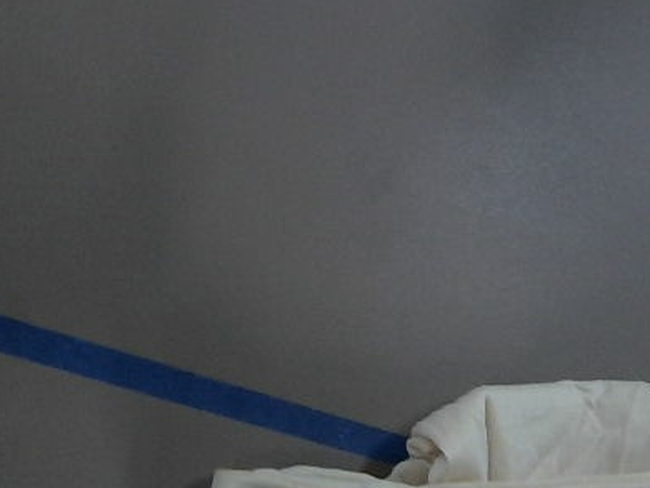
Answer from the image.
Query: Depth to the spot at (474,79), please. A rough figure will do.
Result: 30 centimeters, roughly.
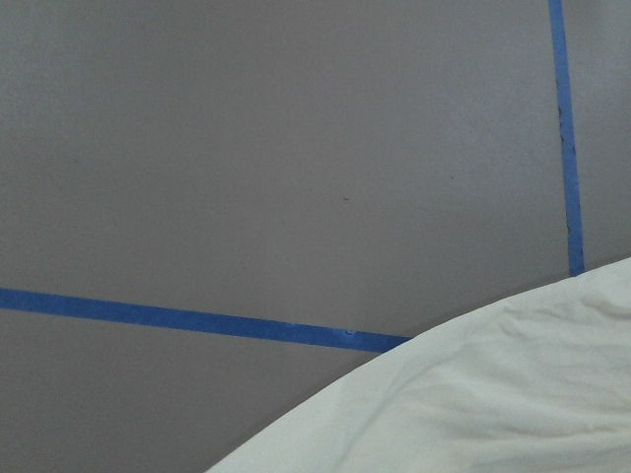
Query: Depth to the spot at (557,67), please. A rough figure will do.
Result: 32 centimeters, roughly.
